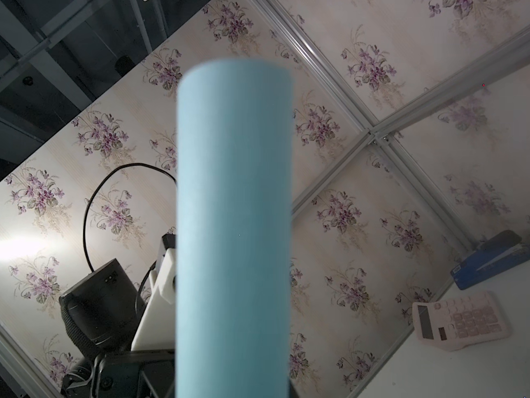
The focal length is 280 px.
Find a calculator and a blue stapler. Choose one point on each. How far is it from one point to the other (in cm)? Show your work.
Calculator: pixel (460, 321), depth ≈ 56.7 cm
Blue stapler: pixel (501, 253), depth ≈ 59.8 cm
Difference in the image plane ≈ 17.1 cm
Depth difference = 59.8 − 56.7 = 3.1 cm
Straight-line distance = √(difference in the image plane² + depth difference²) = √(17.1² + 3.1²) = 17.4 cm
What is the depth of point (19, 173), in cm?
69.6
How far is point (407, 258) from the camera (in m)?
0.77
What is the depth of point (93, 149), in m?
0.72
